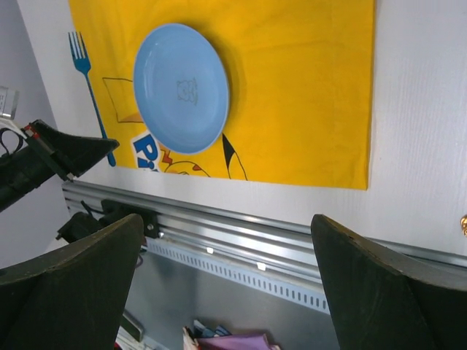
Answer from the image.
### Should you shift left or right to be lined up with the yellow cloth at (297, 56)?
right

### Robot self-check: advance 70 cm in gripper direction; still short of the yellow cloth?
no

